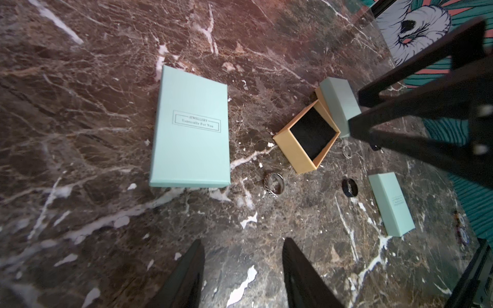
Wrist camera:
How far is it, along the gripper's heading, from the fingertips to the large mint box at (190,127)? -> around 2 in
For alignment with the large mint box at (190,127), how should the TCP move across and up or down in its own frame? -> 1 in left, then 2 in up
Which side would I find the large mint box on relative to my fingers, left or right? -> left
